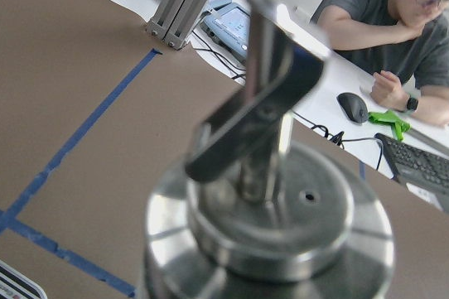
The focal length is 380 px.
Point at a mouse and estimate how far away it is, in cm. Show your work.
Location: (352, 104)
Endpoints: (345, 93), (364, 121)
Span in pixels = sqrt((364 - 345)**2 + (121 - 93)**2) = 34 px
Physical span ~ 9.0 cm
Distance = focal length * physical span / span in pixels = 380 * 9.0 / 34 = 100.6 cm
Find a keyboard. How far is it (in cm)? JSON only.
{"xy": [417, 166], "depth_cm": 94.9}
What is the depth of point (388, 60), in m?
1.31
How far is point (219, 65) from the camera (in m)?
0.86
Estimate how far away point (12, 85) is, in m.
0.42
